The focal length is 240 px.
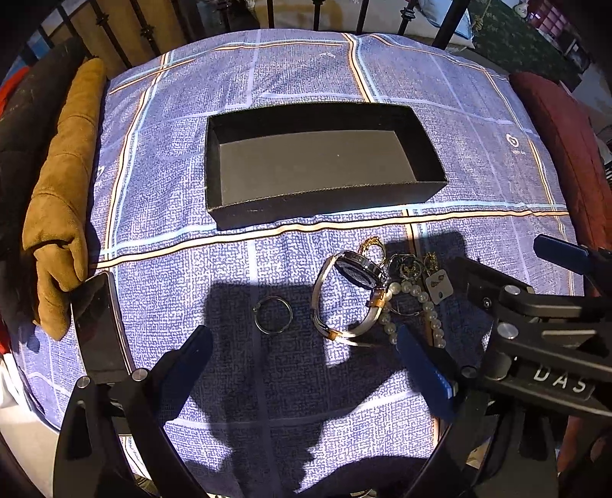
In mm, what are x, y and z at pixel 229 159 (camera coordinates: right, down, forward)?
(-73, -94, 203)

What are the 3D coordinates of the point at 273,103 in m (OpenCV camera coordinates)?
(-0.035, -0.171, 0.217)

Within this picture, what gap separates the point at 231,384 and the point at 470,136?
1.295 ft

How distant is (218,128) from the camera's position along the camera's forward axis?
18.1 centimetres

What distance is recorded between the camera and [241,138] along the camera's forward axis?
0.205 metres

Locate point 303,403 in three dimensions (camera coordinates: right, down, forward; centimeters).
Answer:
(-0.2, 11.3, 15.8)

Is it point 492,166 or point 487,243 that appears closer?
point 487,243

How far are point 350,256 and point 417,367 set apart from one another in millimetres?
93

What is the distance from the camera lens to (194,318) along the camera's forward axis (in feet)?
0.563

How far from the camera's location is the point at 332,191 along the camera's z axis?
0.161 m

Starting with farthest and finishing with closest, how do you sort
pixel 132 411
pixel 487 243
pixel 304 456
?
pixel 487 243, pixel 304 456, pixel 132 411

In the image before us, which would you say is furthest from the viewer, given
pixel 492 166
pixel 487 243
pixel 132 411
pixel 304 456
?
pixel 492 166

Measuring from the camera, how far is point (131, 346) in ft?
0.542

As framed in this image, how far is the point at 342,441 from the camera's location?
0.147m

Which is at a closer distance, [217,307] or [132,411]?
[132,411]

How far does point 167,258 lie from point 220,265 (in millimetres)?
51

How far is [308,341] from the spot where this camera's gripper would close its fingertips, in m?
0.051

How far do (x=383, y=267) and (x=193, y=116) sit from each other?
0.861 ft

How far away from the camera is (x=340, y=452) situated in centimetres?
14.4

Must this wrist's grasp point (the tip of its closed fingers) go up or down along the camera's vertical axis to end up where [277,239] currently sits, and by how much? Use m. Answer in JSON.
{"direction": "up", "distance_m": 0.050}

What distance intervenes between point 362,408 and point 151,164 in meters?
0.310

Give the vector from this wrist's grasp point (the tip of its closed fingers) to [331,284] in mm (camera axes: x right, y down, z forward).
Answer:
(21, -14, 54)

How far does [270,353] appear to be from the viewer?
16.9cm

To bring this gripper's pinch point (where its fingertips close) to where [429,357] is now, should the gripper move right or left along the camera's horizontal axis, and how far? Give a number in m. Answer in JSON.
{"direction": "right", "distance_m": 0.049}

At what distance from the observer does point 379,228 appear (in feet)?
0.653

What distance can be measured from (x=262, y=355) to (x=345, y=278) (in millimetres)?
91
